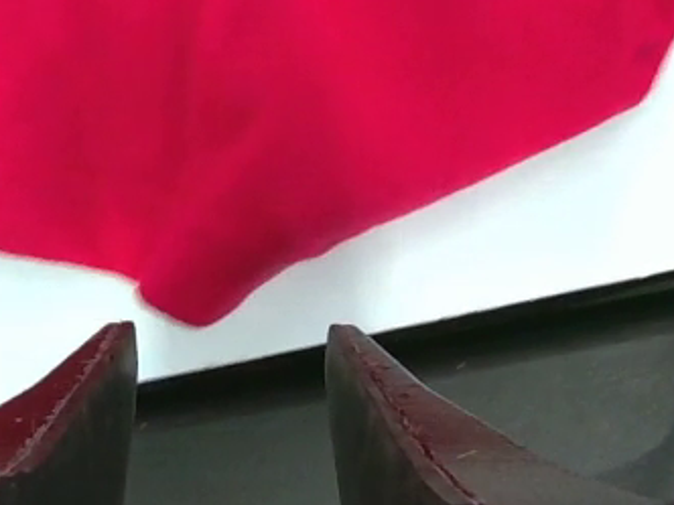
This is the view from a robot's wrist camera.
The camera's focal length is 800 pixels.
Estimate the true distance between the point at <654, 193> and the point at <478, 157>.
0.036 m.
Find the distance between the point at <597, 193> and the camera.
0.168 m.
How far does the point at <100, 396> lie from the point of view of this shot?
0.107 m.
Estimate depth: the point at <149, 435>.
0.183 m.
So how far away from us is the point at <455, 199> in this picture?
0.170 m.
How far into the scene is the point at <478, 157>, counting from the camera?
0.166 m.
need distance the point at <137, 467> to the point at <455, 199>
0.096 m.
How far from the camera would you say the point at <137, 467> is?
0.185 m.
